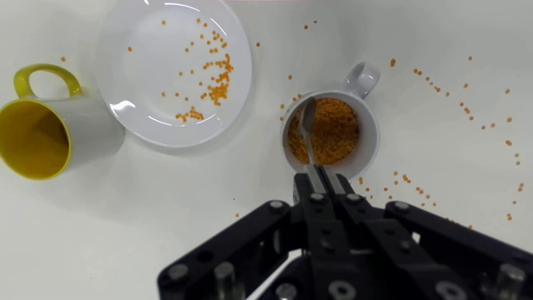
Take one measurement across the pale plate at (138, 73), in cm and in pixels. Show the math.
True span ≈ 18.7 cm
Edge pixels: (95, 73), (251, 73)
Span in pixels = 251 - 95 = 156 px
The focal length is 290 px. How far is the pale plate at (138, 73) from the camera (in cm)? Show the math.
Depth = focal length * true span / span in pixels = 290 * 18.7 / 156 = 34.8 cm
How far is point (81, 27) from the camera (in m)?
0.346
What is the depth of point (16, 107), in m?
0.282
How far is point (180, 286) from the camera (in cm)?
8.0
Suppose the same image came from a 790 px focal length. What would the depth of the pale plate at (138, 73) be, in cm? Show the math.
Depth = focal length * true span / span in pixels = 790 * 18.7 / 156 = 94.7 cm
